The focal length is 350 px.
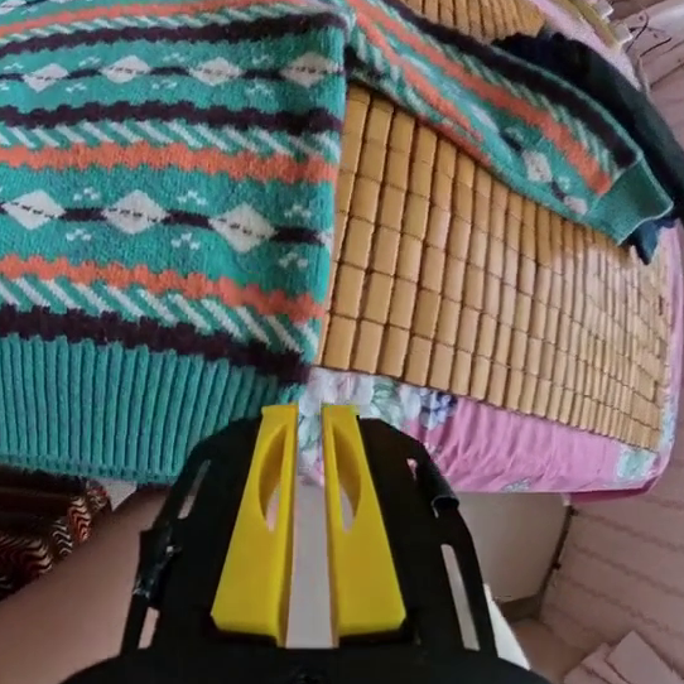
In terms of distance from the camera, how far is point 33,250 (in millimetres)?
191

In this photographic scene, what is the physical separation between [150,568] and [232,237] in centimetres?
23.4

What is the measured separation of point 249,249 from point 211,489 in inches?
8.19

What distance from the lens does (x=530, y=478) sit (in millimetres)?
406

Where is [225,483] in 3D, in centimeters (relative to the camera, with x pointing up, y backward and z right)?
(-3.5, -8.0, -2.9)

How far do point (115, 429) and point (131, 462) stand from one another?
28 millimetres

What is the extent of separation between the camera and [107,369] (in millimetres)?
214

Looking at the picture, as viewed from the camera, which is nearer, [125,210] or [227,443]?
[227,443]

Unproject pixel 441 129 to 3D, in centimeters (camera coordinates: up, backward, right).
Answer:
(23.0, -34.4, 10.8)

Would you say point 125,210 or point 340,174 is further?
point 340,174

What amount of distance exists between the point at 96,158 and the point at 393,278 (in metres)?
0.268

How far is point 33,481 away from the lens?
0.543m

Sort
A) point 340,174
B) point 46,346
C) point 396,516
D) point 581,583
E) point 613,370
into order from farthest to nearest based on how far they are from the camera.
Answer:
1. point 581,583
2. point 613,370
3. point 340,174
4. point 46,346
5. point 396,516

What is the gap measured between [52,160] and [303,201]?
0.661ft

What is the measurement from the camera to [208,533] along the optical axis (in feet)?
0.216

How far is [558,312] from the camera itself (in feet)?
1.344

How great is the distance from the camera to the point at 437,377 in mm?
331

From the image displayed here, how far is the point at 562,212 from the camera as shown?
41.8cm

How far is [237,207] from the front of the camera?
0.830ft

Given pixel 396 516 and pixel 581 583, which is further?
pixel 581 583

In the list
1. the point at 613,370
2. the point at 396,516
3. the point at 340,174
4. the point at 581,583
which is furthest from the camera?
the point at 581,583

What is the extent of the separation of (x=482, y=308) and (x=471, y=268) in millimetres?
43

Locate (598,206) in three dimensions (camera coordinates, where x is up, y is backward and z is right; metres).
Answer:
(0.203, -0.414, 0.360)
